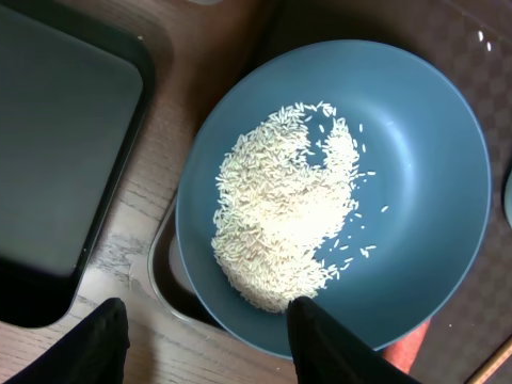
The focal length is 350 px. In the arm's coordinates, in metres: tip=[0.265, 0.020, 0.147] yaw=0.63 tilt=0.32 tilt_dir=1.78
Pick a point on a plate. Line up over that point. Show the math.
Plate: pixel (419, 160)
Where the gripper would land: (182, 220)
Error right in the picture: about 0.168 m
Error up in the picture: about 0.033 m
Picture right, in the arm's axes = (cos(yaw), sin(yaw)) = (cos(0.63), sin(0.63)) = (0.808, 0.589)
Picture up, in the arm's axes = (-sin(yaw), cos(yaw)) = (-0.589, 0.808)
Move = error right * picture right + error up * picture up = 0.168 * (0.808, 0.589) + 0.033 * (-0.589, 0.808) = (0.116, 0.126) m
New position = tip + move = (0.265, 0.020) + (0.116, 0.126) = (0.381, 0.146) m
Distance to move = sqrt(0.116^2 + 0.126^2) = 0.171 m
Lined up before moving (within 0.02 m)? 0.171 >= 0.02, so no
